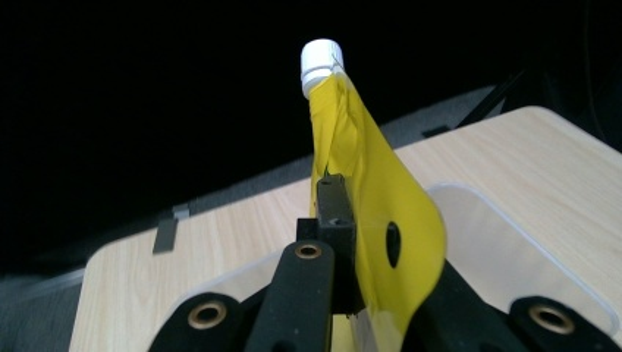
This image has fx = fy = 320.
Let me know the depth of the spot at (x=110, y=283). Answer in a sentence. The spot at (x=110, y=283) sits 32.3 cm from the camera.
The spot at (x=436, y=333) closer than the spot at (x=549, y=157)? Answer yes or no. yes
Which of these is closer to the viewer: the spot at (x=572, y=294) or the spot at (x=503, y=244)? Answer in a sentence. Of the two, the spot at (x=572, y=294) and the spot at (x=503, y=244), the one nearest the camera is the spot at (x=572, y=294).
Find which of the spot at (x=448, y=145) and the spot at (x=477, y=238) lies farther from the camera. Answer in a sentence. Between the spot at (x=448, y=145) and the spot at (x=477, y=238), the object deeper in the scene is the spot at (x=448, y=145).
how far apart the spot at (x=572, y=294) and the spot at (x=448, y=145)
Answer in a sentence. As the crow flies, the spot at (x=572, y=294) to the spot at (x=448, y=145) is 24.1 cm.
